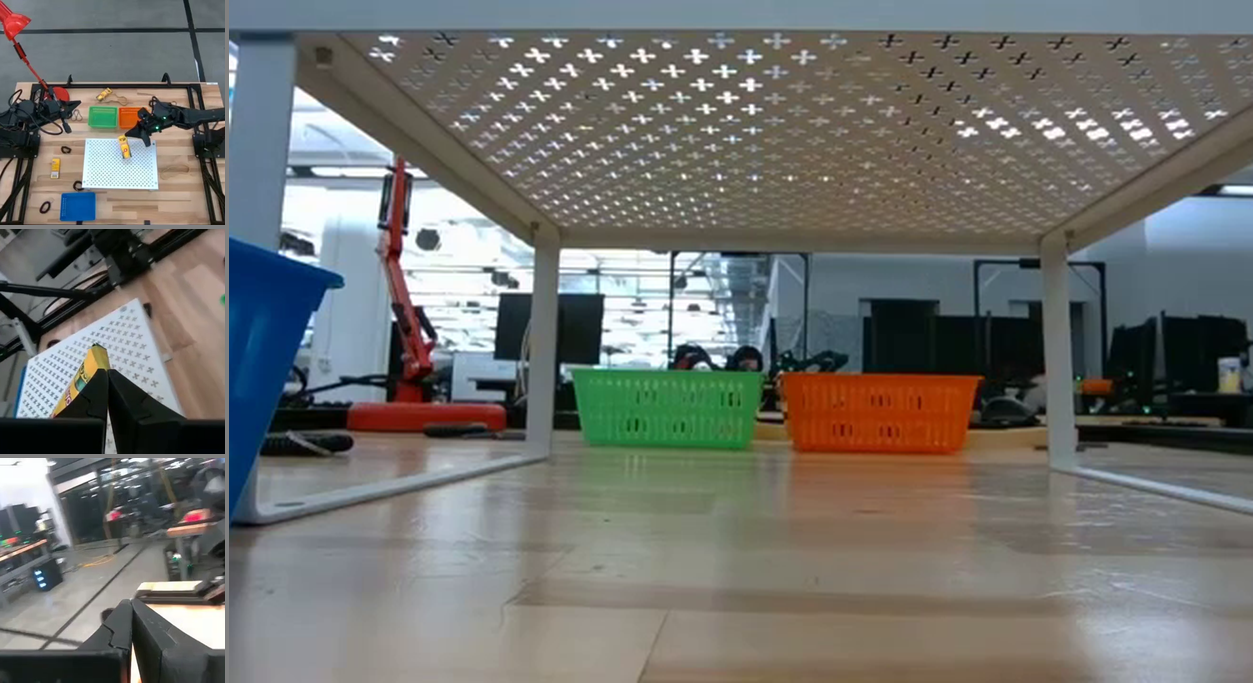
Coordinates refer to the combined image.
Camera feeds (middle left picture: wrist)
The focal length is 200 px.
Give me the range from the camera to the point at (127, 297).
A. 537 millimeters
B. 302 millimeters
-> A
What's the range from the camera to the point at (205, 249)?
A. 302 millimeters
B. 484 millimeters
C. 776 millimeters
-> B
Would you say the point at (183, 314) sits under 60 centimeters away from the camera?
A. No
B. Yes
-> B
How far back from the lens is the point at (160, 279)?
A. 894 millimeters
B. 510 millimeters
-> B
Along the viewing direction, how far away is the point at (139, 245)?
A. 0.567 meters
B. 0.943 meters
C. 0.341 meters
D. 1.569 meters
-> A
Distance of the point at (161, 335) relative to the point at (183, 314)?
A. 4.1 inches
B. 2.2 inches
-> B
